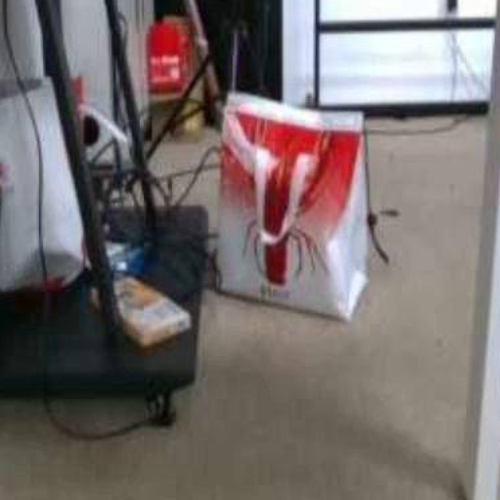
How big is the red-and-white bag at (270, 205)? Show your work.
Actual size ≈ 30.1 cm
Endpoints: (219, 203), (366, 210)
Apparent size = sqrt((366 - 219)^2 + (210 - 203)^2) = 147 px
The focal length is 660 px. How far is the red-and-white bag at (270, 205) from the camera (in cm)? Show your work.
Depth = focal length * actual size / apparent size = 660 * 30.1 / 147 = 135.1 cm
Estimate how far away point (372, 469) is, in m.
0.92
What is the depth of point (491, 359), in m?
0.79
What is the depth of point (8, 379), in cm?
99.6
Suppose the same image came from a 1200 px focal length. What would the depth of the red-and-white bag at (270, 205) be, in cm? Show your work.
Depth = focal length * actual size / apparent size = 1200 * 30.1 / 147 = 245.7 cm
